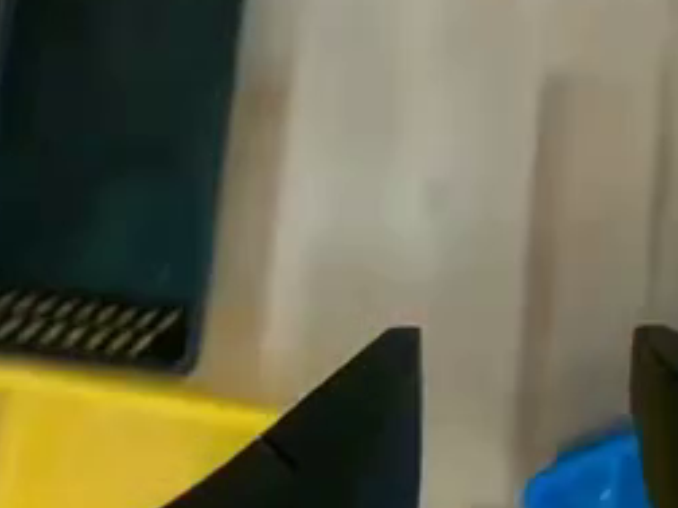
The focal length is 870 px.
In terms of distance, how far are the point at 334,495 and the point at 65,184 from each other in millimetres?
277

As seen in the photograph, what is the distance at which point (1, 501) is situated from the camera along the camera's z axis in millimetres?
323

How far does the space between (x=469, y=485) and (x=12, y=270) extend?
17.7 centimetres

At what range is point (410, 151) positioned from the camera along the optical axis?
311 mm

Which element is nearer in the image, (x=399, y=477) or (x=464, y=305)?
(x=399, y=477)

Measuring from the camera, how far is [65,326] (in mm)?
295

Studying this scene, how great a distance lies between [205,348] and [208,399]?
18mm

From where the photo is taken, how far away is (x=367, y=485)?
0.072 meters

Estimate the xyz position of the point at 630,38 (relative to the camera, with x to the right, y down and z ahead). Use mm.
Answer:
(104, -77, 301)

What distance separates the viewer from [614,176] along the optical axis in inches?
11.91

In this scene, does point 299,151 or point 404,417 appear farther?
point 299,151

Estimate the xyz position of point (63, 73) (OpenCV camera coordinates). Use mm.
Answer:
(-95, -63, 324)

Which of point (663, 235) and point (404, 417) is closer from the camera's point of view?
point (404, 417)

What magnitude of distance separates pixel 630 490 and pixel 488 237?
0.099 metres

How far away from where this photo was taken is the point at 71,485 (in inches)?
12.65

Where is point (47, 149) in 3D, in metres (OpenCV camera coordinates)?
(-0.100, -0.037, 0.325)

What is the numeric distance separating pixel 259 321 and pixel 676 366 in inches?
9.38

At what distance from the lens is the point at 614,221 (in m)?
0.303

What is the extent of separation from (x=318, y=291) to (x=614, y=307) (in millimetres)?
104

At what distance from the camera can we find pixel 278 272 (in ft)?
1.039

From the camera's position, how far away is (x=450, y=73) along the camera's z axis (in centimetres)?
30.9
